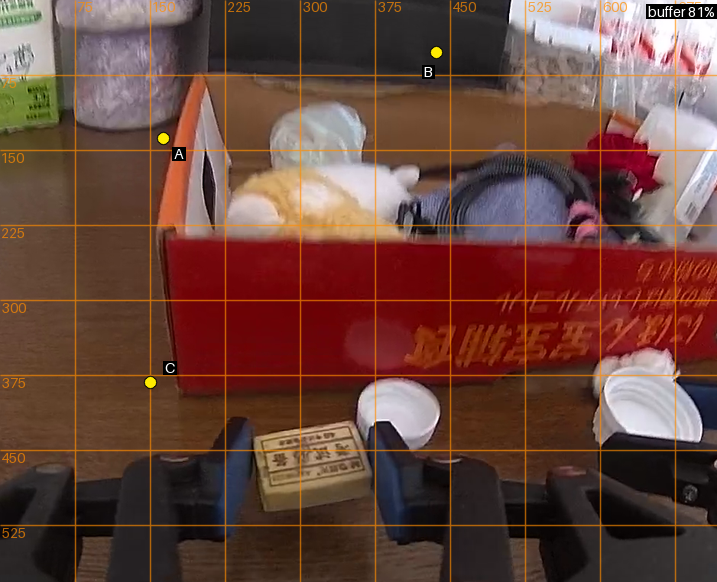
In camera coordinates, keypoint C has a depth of eight inches.
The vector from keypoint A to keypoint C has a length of twelve inches.
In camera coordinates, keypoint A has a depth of eighteen inches.
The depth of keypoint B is eighteen inches.
